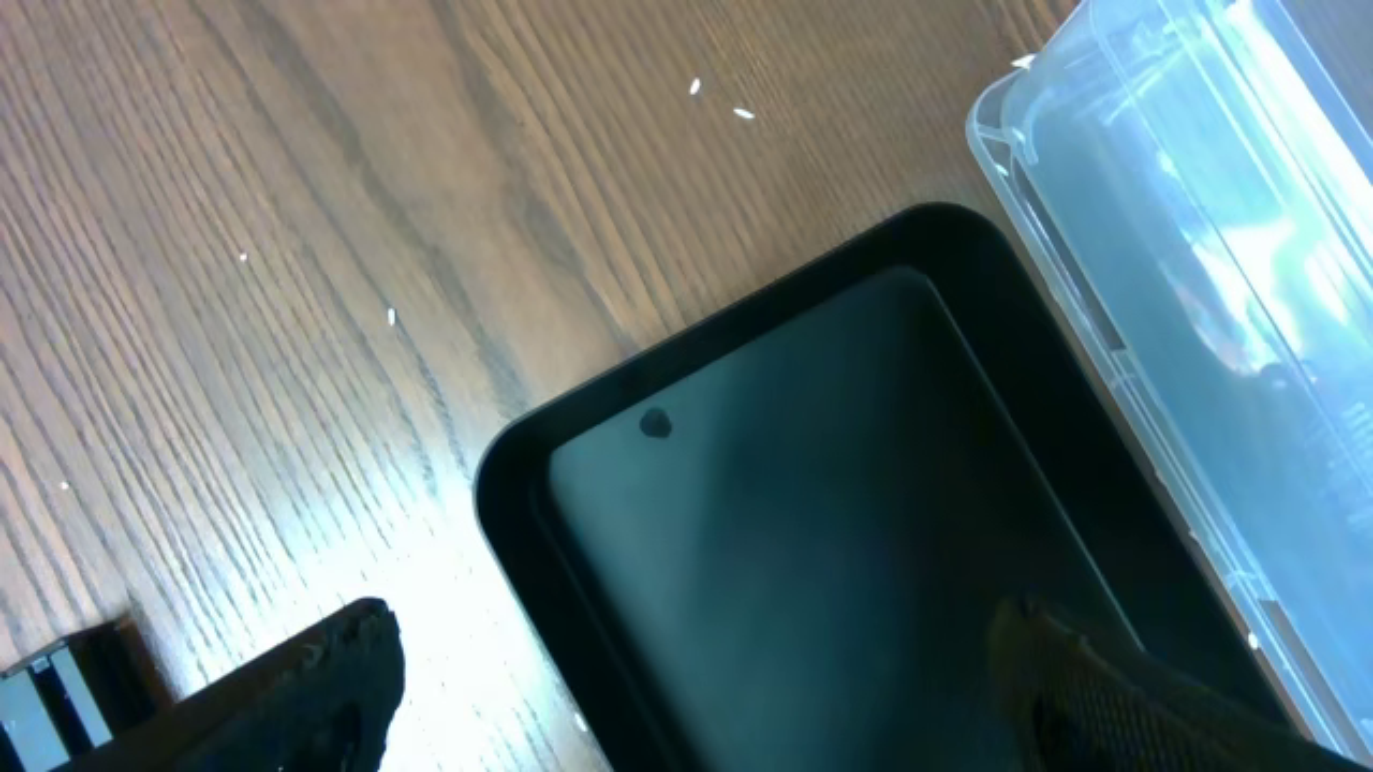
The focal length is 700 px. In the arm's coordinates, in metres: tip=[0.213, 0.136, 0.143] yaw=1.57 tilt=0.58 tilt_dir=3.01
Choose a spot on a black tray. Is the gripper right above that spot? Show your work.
Black tray: pixel (769, 511)
Spot straight below the gripper: (651, 532)
Gap right in the picture ≈ 0.042 m
Gap up in the picture ≈ 0.008 m
Picture right, in the arm's axes = (cos(yaw), sin(yaw)) = (cos(1.57), sin(1.57)) = (0.001, 1.000)
Picture up, in the arm's axes = (-sin(yaw), cos(yaw)) = (-1.000, 0.001)
Move = gap right · picture right + gap up · picture up = 0.042 · (0.001, 1.000) + 0.008 · (-1.000, 0.001) = (-0.008, 0.042) m
Target = tip + move = (0.213, 0.136) + (-0.008, 0.042) = (0.205, 0.178) m
Length of the move = √((-0.008)² + 0.042²) = 0.043 m
Lined up (within 0.02 m)? 0.043 ≥ 0.02, so no
